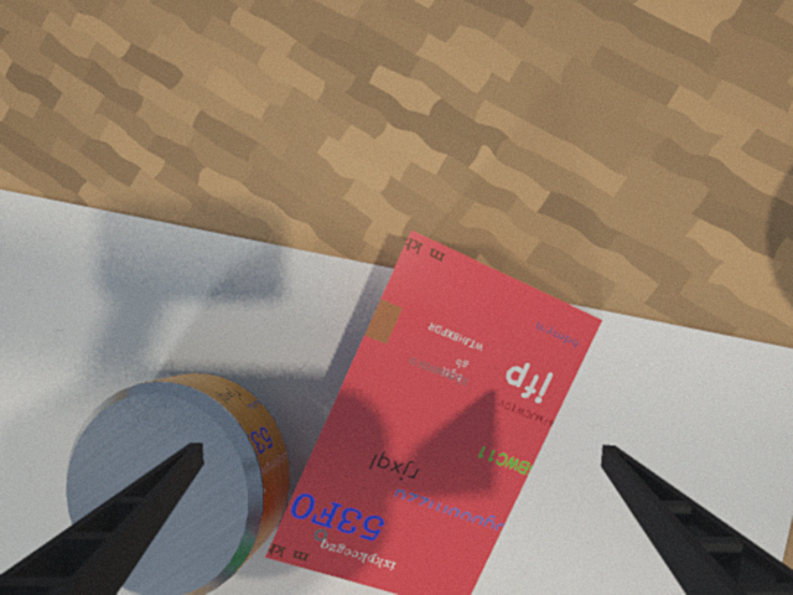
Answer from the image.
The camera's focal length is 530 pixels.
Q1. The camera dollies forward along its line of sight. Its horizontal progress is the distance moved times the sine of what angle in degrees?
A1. 11 deg

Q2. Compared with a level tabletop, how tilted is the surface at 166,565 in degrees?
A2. 0 deg

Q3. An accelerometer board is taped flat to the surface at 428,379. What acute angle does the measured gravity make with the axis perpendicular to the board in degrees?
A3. 24 deg

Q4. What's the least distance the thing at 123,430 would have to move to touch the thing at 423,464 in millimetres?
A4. 7 mm

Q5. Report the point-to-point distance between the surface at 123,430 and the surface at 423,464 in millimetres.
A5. 116 mm

